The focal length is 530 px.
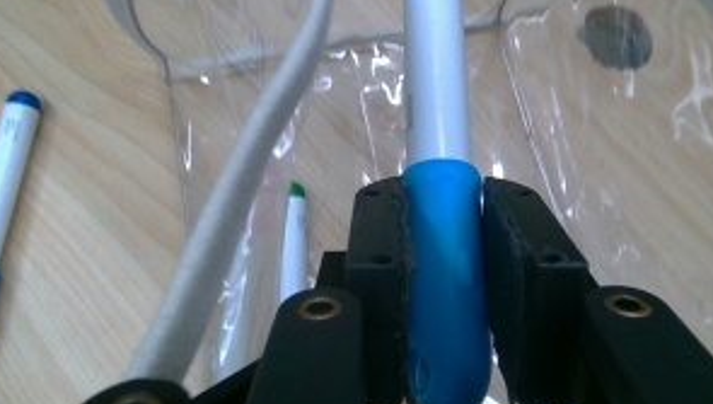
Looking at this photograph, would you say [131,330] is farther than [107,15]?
No

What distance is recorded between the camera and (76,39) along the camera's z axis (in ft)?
0.981

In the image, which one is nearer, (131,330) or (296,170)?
(131,330)

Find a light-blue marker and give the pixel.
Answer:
[438,136]

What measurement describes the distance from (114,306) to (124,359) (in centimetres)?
2.5

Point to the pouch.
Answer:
(293,71)

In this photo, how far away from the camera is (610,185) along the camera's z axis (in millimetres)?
291

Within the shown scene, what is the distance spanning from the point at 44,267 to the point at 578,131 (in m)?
0.291

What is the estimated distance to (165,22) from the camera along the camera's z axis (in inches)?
12.01

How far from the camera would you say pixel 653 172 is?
0.295m

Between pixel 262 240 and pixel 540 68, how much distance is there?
0.633 ft

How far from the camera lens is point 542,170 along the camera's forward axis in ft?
0.954

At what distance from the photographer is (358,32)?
12.14 inches

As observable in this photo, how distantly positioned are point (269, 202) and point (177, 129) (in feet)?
0.209

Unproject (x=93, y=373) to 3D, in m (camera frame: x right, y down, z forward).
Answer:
(-0.119, 0.078, 0.250)

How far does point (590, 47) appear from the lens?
1.043 ft

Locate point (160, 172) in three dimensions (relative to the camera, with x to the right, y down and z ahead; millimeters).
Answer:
(-100, -15, 279)

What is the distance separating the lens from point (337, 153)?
0.943 feet

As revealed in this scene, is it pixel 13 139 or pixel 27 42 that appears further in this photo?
pixel 27 42
